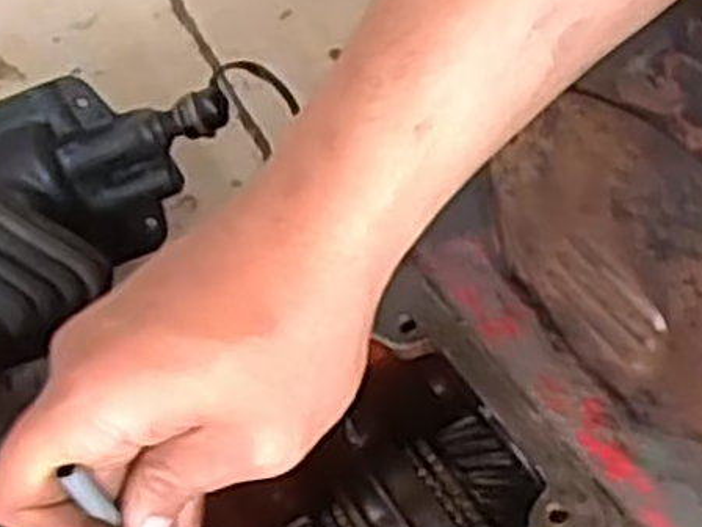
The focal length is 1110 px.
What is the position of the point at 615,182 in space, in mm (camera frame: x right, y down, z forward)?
(91, -28, 381)

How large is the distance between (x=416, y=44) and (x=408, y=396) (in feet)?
0.720

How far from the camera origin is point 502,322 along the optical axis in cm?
42.9

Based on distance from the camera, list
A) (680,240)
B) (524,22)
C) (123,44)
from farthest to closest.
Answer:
(123,44), (680,240), (524,22)

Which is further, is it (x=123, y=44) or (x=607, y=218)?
(x=123, y=44)

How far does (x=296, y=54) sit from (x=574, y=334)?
0.509m

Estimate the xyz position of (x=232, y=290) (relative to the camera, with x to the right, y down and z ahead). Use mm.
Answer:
(-33, 8, 313)

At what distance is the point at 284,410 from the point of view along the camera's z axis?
1.054 feet

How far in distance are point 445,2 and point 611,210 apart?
113 millimetres

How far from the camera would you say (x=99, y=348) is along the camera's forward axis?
0.312 metres

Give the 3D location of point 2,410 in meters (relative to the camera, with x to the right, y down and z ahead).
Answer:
(-0.174, 0.073, 0.560)

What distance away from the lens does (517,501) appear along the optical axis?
0.441 metres

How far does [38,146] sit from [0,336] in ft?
0.495

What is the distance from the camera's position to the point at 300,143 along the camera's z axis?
1.088ft

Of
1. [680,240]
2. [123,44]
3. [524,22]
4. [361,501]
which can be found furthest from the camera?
[123,44]

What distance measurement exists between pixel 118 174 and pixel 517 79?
1.455 feet

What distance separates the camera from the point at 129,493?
0.341m

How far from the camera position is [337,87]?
0.325m

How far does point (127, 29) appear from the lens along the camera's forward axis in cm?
86.7

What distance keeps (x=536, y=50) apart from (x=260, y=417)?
0.426ft

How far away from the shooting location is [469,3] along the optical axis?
0.305 m

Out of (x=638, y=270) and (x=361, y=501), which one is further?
(x=361, y=501)

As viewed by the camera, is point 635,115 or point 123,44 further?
point 123,44
